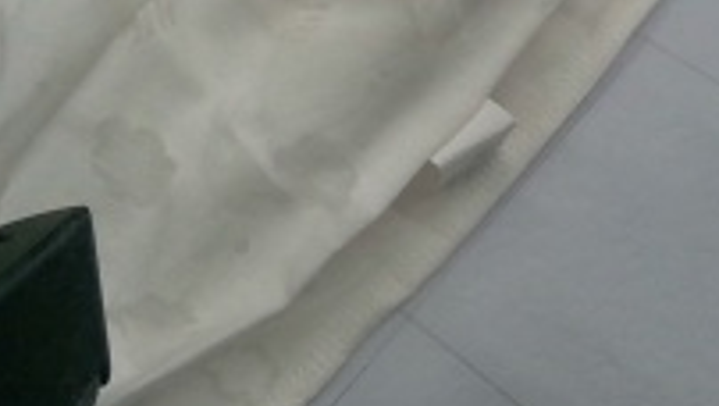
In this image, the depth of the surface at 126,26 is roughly 0.153 meters.
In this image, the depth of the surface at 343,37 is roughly 0.151 meters.
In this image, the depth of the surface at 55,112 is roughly 0.153 meters.
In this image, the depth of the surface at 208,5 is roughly 0.155 meters.
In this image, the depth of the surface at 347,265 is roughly 0.168 meters.
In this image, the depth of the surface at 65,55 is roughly 0.150 meters.
